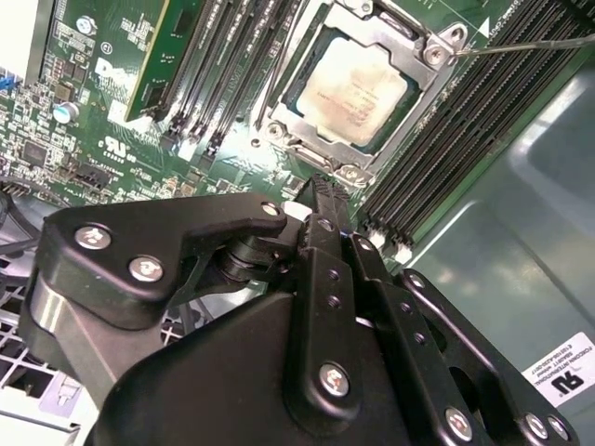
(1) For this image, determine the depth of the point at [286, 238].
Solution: 4.6 inches or so.
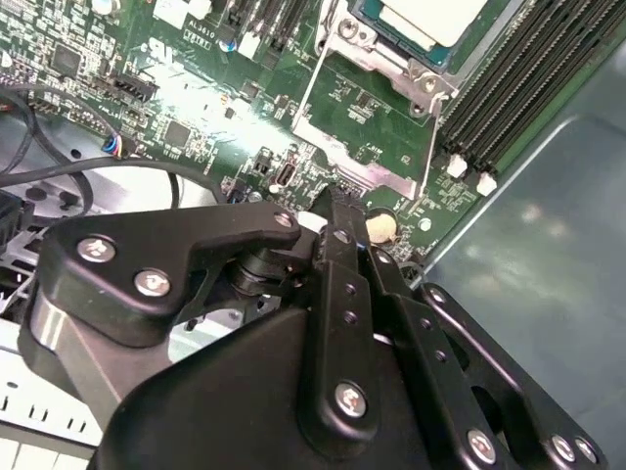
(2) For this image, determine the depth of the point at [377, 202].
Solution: 8.8 inches or so.
